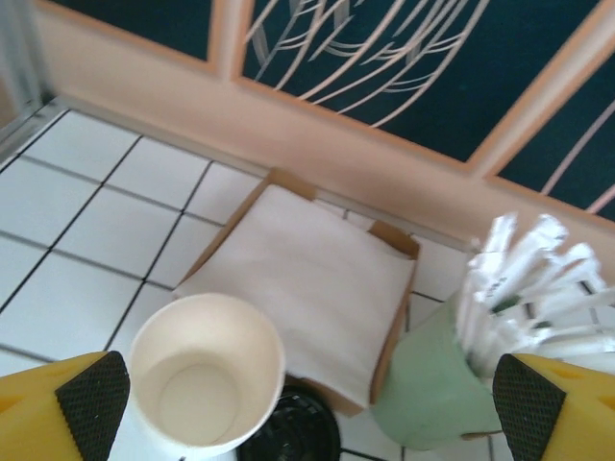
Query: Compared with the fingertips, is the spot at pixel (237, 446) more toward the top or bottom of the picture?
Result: Bottom
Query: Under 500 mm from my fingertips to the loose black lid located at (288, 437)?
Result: Yes
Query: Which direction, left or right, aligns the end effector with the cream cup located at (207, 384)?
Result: left
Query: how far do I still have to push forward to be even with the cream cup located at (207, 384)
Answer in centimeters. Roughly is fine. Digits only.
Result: 16
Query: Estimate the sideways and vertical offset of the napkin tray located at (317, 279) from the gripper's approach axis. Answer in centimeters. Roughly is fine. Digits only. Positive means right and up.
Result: [1, -16]
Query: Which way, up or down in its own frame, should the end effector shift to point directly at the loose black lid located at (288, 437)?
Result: down
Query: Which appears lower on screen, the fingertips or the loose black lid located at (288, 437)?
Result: The loose black lid located at (288, 437)
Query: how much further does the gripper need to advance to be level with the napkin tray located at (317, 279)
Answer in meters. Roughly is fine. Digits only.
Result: 0.28
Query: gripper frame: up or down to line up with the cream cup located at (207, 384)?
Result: down
